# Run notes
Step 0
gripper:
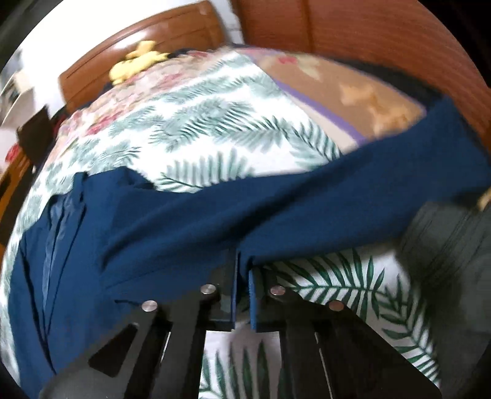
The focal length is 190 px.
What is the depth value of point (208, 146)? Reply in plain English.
Approximately 24.0 cm.

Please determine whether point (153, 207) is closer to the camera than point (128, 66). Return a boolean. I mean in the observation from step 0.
True

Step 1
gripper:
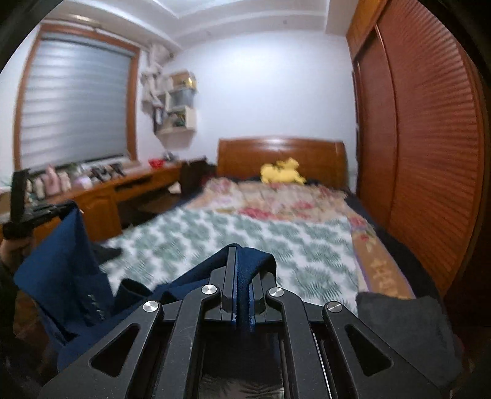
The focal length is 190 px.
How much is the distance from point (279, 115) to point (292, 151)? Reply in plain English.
Straight line: 45.6 cm.

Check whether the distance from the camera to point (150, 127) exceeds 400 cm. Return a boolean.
False

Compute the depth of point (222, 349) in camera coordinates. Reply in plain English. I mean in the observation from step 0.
It's 10.5 cm away.

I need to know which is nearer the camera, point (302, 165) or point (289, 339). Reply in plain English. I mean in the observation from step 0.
Point (289, 339) sits closer.

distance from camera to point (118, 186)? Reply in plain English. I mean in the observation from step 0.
20.8 cm.

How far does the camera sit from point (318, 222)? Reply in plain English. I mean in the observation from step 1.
I'd estimate 106.6 cm.

